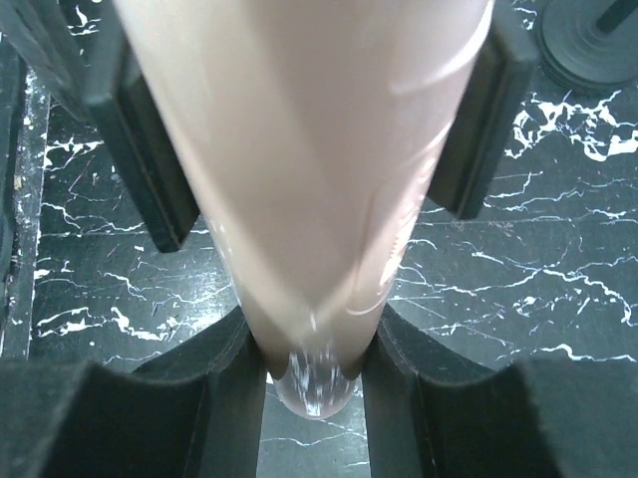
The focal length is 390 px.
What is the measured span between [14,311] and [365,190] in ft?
1.268

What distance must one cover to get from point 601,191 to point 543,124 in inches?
3.04

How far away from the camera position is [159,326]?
12.70 inches

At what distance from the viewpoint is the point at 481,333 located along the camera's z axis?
1.049 ft

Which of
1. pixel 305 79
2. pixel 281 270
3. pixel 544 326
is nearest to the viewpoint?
pixel 305 79

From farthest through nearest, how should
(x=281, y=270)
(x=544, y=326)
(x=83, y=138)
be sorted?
(x=83, y=138) > (x=544, y=326) > (x=281, y=270)

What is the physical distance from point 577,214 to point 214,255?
31.6 cm

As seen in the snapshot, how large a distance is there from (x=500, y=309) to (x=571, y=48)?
244 millimetres

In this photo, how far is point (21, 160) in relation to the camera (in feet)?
1.164

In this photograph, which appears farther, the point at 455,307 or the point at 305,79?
the point at 455,307

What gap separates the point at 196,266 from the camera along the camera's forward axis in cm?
33.1

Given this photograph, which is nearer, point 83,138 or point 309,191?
point 309,191

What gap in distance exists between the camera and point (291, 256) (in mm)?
69

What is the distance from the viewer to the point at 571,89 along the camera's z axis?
355mm

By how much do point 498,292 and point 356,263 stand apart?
0.293 m

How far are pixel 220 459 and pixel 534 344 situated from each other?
1.047 feet

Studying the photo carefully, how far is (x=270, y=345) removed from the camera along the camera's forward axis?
102mm

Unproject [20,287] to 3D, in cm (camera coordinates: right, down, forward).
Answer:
(-25.8, 3.8, 33.3)

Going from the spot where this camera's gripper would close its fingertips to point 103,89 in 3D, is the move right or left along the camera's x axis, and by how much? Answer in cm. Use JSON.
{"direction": "left", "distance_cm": 2.5}

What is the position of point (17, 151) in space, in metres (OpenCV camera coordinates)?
(-0.279, -0.084, 0.357)

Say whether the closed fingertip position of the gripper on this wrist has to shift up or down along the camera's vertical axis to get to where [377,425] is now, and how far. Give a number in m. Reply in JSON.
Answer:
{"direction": "down", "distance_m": 0.026}

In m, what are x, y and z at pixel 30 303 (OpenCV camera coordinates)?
(-0.246, 0.051, 0.329)

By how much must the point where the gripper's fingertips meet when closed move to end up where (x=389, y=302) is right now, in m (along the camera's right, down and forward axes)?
(0.060, 0.030, 0.177)

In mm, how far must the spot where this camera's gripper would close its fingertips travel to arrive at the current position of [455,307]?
211

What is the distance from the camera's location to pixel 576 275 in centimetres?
32.7

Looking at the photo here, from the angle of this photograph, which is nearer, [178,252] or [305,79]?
[305,79]

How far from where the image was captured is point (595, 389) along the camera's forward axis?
0.105ft
